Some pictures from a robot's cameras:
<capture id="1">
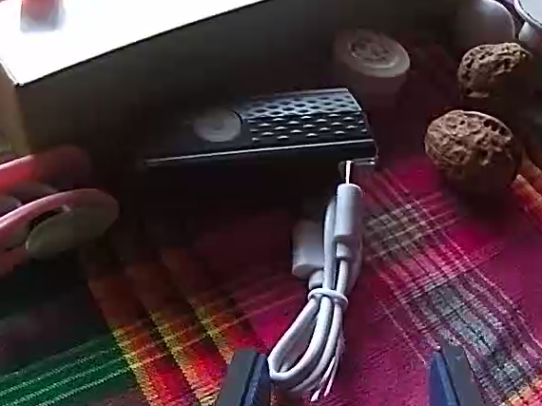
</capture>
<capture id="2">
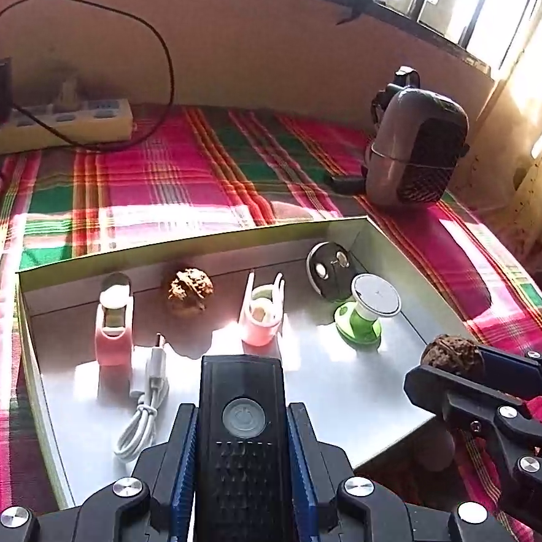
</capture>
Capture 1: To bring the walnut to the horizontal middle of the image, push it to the left.
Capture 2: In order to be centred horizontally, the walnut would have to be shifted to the right.
